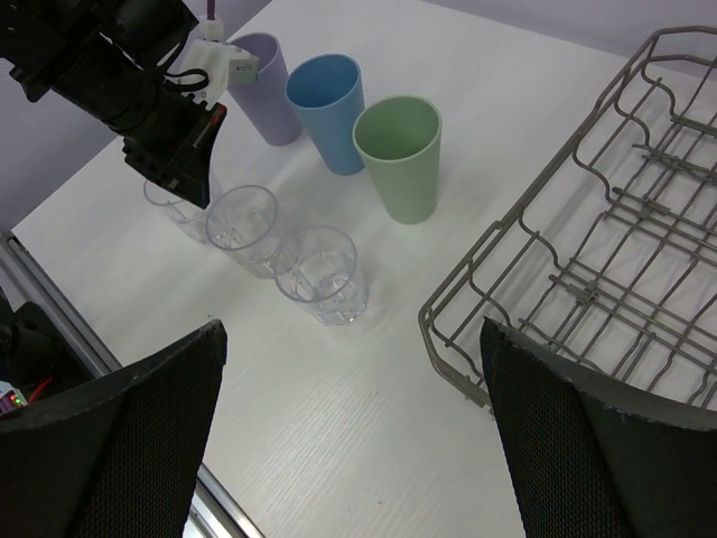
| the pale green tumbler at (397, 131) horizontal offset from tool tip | 4.8 cm to the right. |
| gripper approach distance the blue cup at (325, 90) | 42.7 cm. |
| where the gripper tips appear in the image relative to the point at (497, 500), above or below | Above. |
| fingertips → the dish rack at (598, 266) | 38.6 cm. |
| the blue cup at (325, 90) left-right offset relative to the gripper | 3.3 cm to the left. |
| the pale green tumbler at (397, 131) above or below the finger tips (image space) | Above. |
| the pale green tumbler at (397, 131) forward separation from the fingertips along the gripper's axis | 33.7 cm. |
